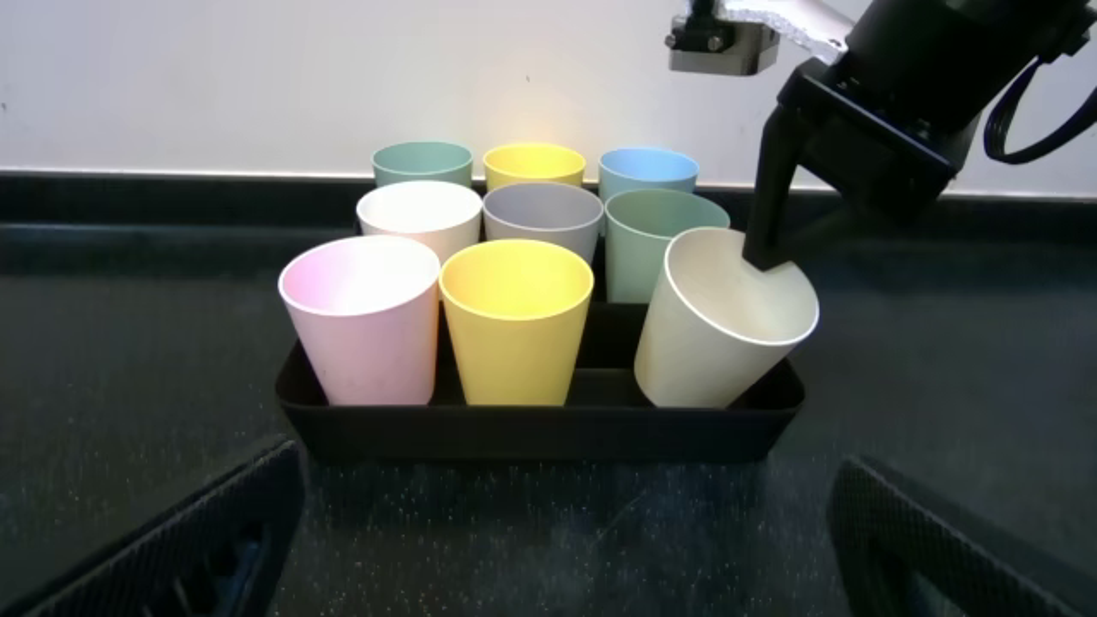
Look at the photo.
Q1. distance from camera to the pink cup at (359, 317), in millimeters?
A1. Approx. 239 mm

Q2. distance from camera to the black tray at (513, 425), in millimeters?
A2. Approx. 266 mm

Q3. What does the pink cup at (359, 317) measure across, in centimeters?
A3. Approx. 6.5 cm

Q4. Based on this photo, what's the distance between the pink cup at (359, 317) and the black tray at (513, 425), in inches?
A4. Approx. 3.5 in

